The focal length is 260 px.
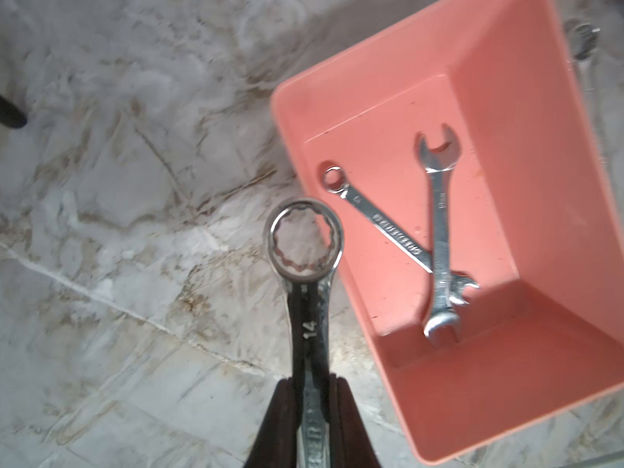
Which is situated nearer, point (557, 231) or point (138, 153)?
point (557, 231)

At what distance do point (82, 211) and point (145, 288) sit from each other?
0.268ft

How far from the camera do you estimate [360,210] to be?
8.86 inches

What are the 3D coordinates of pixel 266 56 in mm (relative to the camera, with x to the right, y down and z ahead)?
(-37, -136, 220)

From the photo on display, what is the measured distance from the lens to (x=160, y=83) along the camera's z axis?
0.221 m

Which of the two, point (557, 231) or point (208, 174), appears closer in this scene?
point (557, 231)

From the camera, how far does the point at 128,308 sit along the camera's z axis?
0.237 m

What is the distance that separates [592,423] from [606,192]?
243 mm

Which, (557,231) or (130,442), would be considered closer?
(557,231)

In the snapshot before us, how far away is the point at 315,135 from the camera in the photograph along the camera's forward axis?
22.2 centimetres

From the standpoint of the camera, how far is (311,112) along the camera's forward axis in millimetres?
190

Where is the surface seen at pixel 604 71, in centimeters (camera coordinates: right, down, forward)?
(24.4, -12.6, 22.2)

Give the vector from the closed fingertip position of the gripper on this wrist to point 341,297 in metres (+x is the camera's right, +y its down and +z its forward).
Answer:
(0.026, 0.001, 0.142)

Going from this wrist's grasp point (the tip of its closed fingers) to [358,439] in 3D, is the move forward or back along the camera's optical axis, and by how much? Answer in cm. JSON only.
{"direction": "back", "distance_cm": 3.0}

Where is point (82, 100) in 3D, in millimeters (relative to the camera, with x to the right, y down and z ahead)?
(-191, -104, 222)

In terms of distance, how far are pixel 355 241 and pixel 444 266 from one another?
79mm

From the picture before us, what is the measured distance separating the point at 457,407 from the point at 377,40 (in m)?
0.240

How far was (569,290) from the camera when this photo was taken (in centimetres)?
18.1

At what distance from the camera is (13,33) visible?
21.8 cm

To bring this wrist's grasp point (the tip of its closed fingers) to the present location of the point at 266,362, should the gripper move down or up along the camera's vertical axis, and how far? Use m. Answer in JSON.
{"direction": "down", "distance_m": 0.059}

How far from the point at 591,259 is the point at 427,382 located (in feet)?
0.465

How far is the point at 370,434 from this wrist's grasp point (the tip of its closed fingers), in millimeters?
204

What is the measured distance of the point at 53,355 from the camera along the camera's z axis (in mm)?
240

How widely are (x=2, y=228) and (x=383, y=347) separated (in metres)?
0.351

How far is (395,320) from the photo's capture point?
234mm
